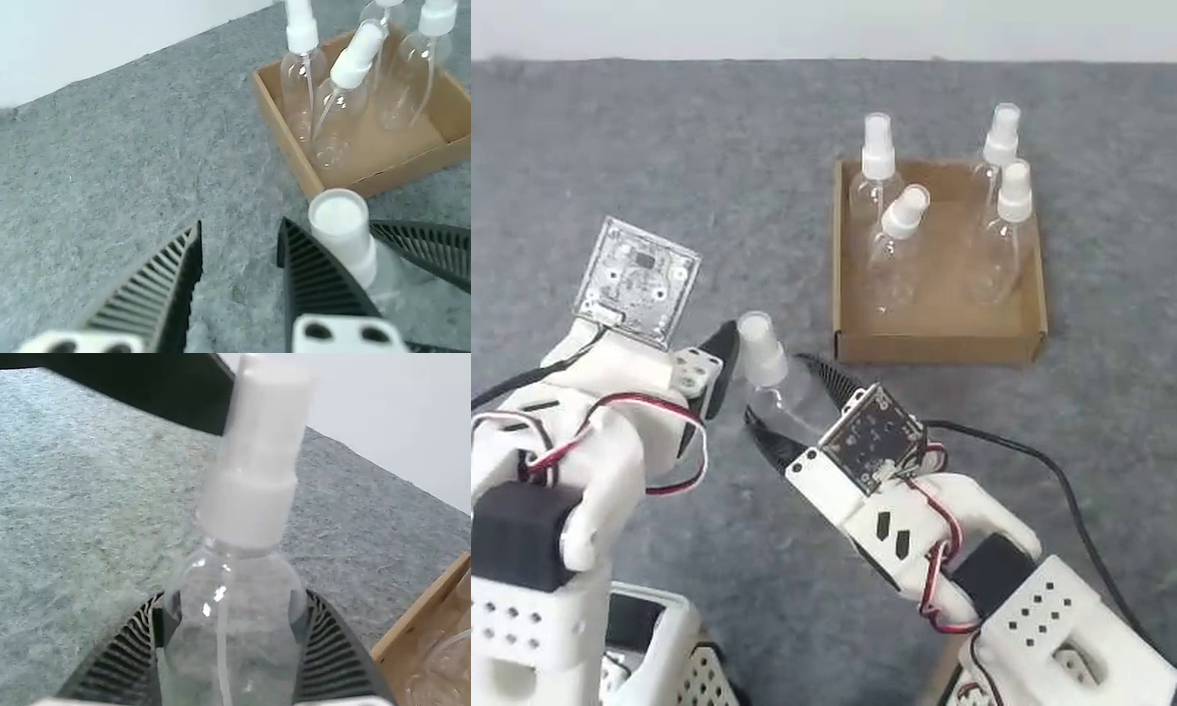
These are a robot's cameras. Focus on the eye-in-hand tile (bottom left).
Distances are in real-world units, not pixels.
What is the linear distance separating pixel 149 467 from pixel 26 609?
166mm

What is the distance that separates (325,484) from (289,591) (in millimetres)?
285

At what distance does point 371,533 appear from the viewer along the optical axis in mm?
332

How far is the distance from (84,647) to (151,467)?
183mm

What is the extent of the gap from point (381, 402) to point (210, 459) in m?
0.212

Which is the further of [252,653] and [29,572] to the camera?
[29,572]

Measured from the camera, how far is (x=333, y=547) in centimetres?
31.0

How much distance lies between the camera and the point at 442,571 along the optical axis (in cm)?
31.2

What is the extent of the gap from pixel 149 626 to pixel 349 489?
31.4 cm

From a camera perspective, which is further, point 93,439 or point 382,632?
point 93,439

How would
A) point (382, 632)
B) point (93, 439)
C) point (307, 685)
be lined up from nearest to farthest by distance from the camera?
point (307, 685), point (382, 632), point (93, 439)

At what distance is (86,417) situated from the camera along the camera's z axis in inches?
15.89

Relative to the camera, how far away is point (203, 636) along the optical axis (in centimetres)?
11.0

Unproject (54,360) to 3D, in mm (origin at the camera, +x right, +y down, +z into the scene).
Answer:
(-53, -49, 108)

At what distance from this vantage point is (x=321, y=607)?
0.113 meters

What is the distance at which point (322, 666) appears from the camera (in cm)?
9.0

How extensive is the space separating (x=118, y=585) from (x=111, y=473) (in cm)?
12.5

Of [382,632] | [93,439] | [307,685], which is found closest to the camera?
[307,685]

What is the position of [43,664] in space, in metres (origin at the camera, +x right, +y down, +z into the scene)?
(-0.110, 0.077, 0.216)

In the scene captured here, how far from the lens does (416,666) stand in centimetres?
23.9

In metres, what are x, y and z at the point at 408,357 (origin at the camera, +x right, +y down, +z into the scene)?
(0.185, -0.185, 0.386)

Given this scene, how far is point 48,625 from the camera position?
0.765 feet

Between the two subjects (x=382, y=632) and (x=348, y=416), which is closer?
(x=382, y=632)
